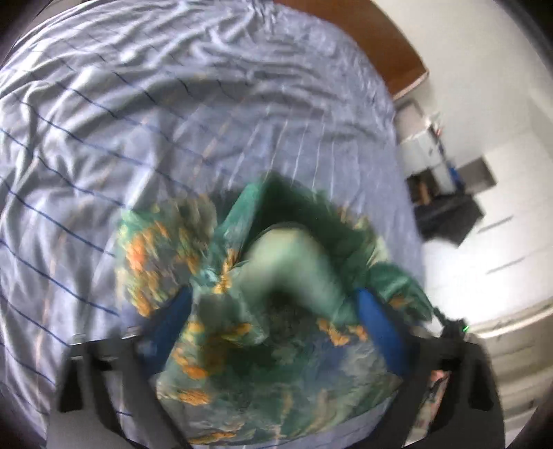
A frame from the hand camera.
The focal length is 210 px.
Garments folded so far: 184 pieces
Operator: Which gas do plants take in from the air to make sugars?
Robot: Carbon dioxide
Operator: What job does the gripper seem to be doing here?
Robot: It seems to be handling a piece of patterned fabric, perhaps to fold or straighten it.
Operator: Estimate the distance that separates the striped bed sheet @ 138,121 and pixel 348,90. (in m)
Robot: 1.016 m
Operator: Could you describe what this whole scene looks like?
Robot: A crumpled green cloth with yellow-orange patterning lies on a grey-blue surface covered with lined fabric, which looks like a bed. Two blurry dark gripper fingers reach in from the bottom of the view. Some white and dark items can be seen out of focus off to the right.
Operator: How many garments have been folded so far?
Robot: 184 pieces have been folded so far.
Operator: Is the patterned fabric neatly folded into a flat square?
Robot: No, it is crumpled and bunched up.
